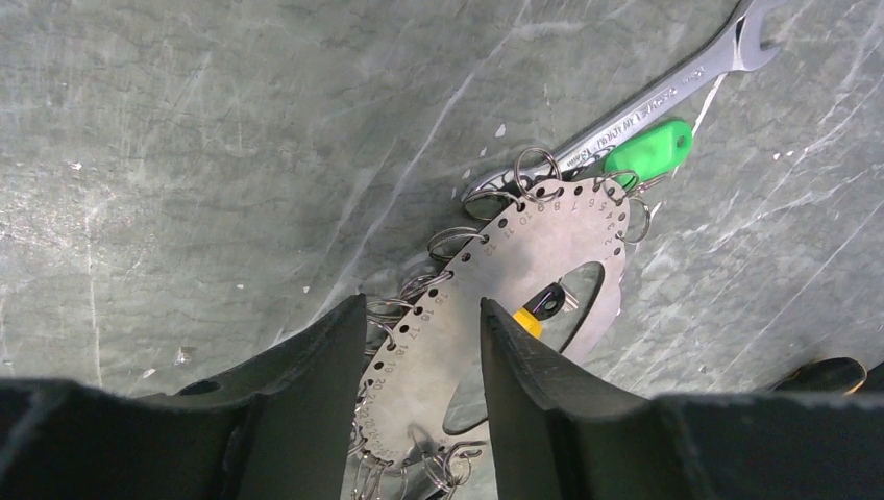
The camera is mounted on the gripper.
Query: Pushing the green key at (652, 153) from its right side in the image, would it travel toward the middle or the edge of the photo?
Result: the middle
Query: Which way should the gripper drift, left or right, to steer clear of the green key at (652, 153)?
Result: left
